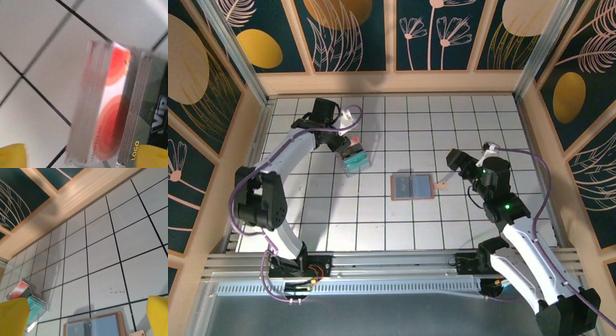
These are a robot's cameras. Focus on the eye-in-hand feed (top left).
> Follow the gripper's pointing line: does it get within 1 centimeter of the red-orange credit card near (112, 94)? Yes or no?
no
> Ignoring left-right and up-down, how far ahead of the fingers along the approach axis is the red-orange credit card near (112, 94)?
6.0 centimeters
